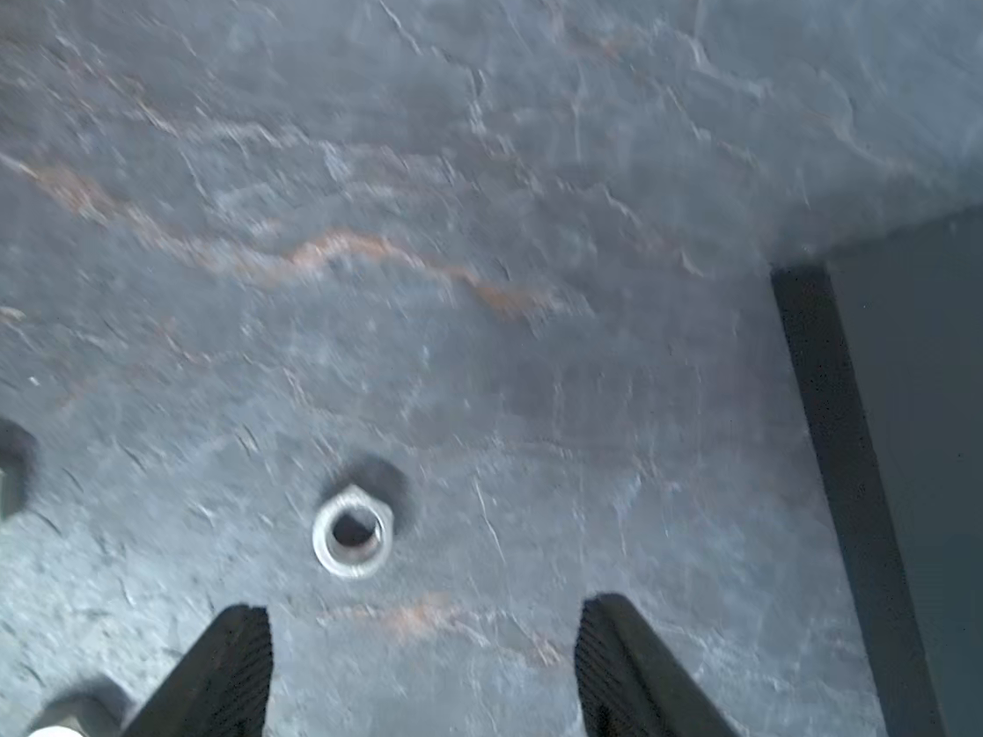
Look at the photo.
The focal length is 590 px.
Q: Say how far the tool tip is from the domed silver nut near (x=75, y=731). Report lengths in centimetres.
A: 14.1 centimetres
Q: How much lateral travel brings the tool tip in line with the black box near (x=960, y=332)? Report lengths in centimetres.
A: Right 16.5 centimetres
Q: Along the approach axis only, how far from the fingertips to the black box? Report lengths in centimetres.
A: 10.0 centimetres
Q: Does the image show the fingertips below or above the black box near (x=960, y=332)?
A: Below
